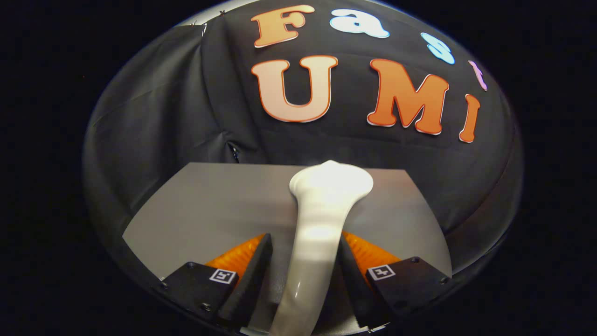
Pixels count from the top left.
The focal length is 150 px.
i need the depth for the grey table at pixel [210, 206] -> 17.1 centimeters
i need the depth for the surface at [383, 107] -> 46.2 centimeters
i need the depth for the surface at [184, 138] -> 52.3 centimeters
i need the depth for the surface at [264, 207] -> 17.3 centimeters
i need the depth for the surface at [230, 121] -> 66.0 centimeters
i need the depth for the surface at [208, 84] -> 52.2 centimeters
